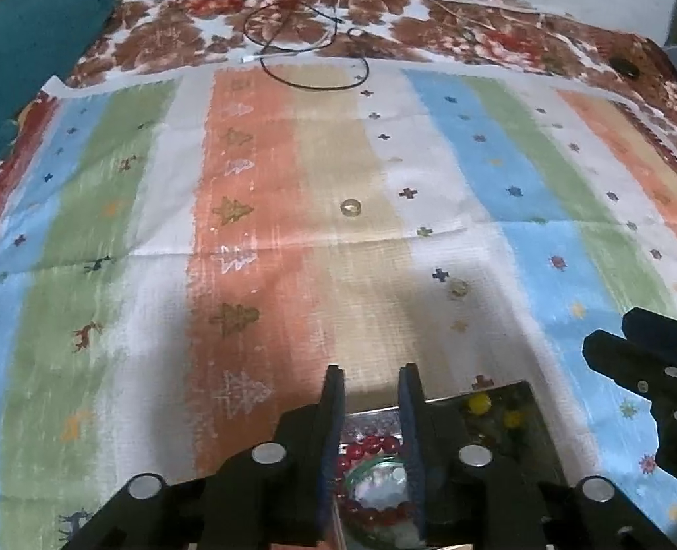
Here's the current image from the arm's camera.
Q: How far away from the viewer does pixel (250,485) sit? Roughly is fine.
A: Approx. 67 millimeters.
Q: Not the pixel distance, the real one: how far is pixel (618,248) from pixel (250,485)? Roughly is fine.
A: Approx. 511 millimeters.
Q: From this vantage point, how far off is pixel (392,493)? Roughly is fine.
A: Approx. 249 millimeters.
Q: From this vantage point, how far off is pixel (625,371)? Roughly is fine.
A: Approx. 122 millimeters.
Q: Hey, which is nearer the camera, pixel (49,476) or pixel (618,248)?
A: Pixel (49,476).
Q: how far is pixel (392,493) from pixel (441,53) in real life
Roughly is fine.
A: Approx. 782 millimeters.
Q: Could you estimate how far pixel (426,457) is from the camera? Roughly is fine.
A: Approx. 73 millimeters.
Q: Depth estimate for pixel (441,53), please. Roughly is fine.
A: Approx. 718 millimeters.
